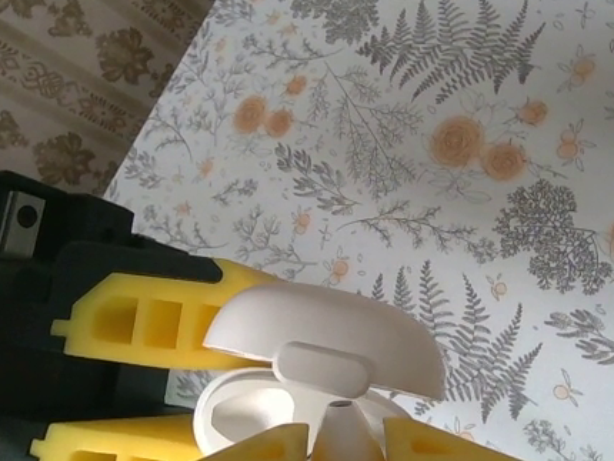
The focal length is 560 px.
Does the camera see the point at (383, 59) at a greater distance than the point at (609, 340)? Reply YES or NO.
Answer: YES.
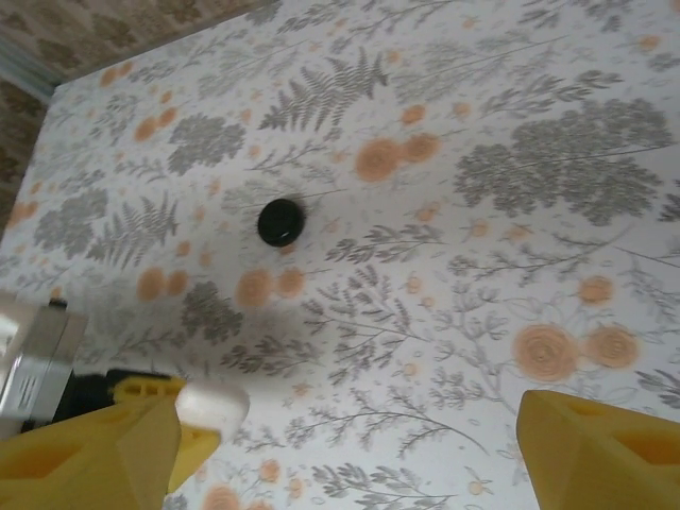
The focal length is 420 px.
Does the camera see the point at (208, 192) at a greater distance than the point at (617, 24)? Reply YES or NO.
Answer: YES.
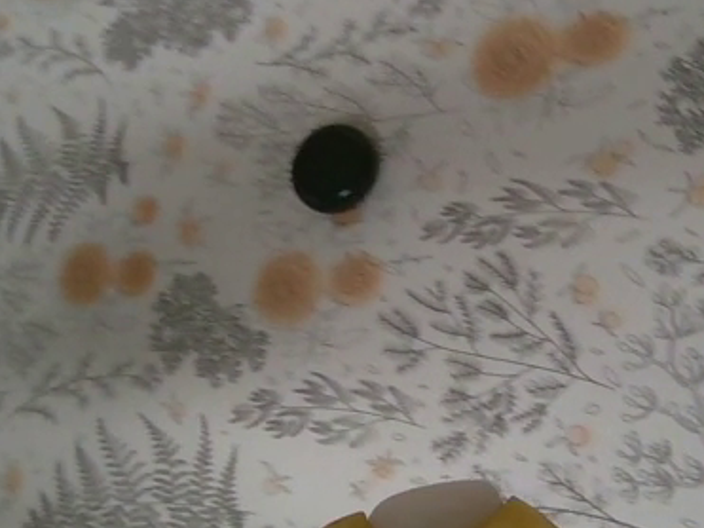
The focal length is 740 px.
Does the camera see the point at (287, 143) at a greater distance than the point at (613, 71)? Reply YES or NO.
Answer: YES.
